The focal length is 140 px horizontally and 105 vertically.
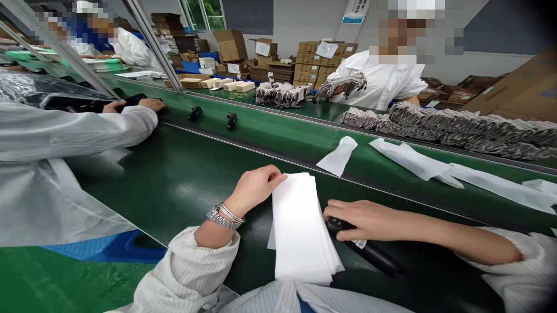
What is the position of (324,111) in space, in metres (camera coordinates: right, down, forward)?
(0.324, -0.407, 0.916)

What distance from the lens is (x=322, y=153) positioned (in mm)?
480

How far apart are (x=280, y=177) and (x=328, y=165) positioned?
0.617ft

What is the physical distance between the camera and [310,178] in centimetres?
33.8

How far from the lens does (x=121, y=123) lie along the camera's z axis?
0.405 m

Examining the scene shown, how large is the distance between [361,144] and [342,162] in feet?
0.681

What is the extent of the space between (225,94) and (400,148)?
1126 millimetres

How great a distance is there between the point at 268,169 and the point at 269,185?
0.047 metres

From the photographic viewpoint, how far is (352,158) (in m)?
0.497

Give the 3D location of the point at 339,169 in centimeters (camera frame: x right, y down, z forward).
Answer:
(19.1, 4.7, 40.8)

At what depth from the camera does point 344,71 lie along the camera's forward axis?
2.630ft

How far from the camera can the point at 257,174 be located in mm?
266

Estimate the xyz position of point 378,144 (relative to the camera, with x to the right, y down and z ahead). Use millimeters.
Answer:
(376, -64, 499)

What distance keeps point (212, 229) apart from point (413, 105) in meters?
0.789

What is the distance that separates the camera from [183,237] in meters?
0.215

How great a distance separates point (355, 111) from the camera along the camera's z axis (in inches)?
23.75

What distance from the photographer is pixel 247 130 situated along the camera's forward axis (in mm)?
580
